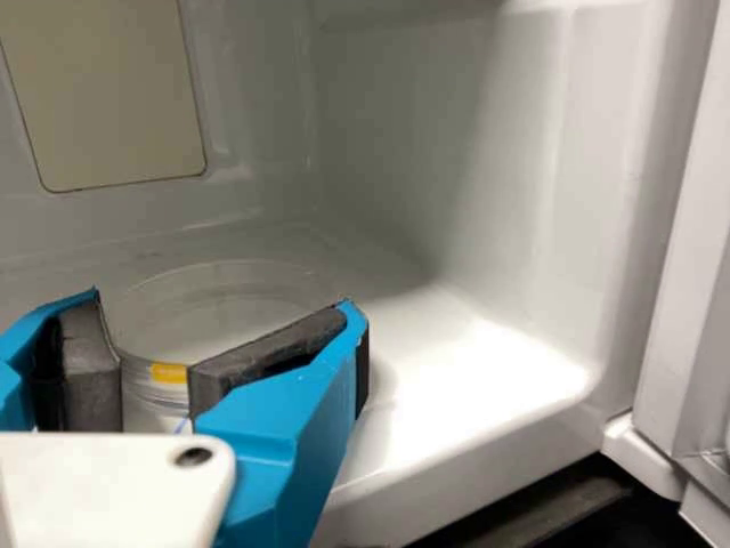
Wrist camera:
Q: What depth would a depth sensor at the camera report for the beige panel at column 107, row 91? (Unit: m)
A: 0.332
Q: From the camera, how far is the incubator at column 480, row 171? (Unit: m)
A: 0.217
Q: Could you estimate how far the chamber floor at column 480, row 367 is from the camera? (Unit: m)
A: 0.201
